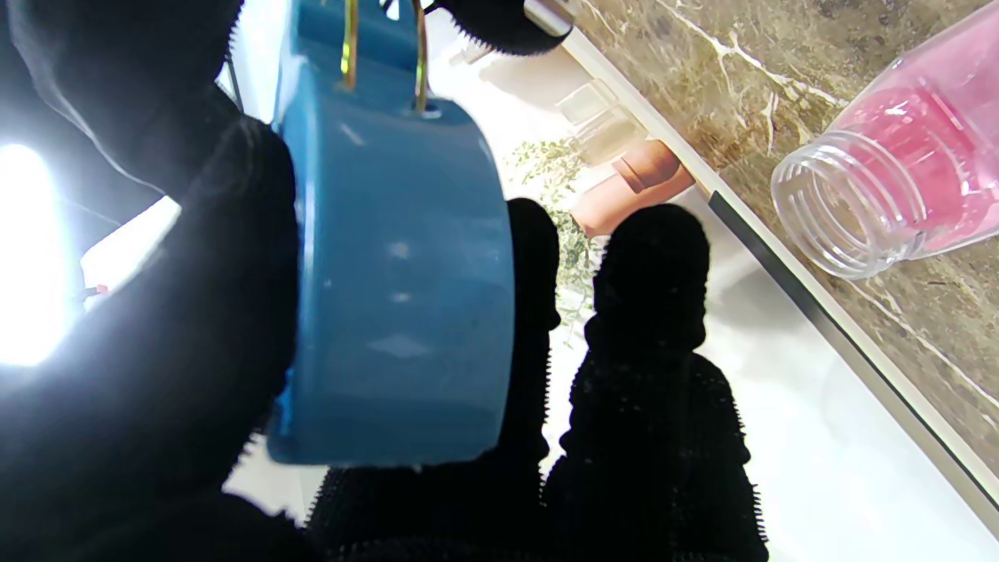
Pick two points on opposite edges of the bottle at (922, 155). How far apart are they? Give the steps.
Actual size ≈ 5.7 cm
Opposite edges: (875, 78), (975, 242)
Apparent size = √((975 - 875)² + (242 - 78)²) = 192 px
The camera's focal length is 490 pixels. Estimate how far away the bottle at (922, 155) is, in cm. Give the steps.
Depth = focal length · actual size / apparent size = 490 · 5.7 / 192 = 14.5 cm
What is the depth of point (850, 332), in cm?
45.9
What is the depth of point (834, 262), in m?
0.162
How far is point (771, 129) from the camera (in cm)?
38.7
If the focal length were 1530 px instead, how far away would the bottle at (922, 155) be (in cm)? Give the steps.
Depth = focal length · actual size / apparent size = 1530 · 5.7 / 192 = 45.4 cm
